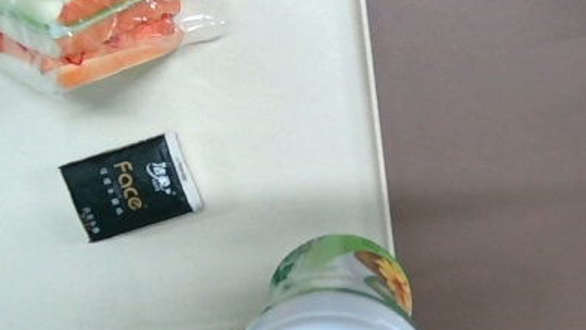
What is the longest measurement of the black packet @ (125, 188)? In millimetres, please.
74 millimeters
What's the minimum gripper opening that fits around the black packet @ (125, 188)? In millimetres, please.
52 millimeters
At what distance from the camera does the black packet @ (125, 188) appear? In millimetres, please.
367 millimeters
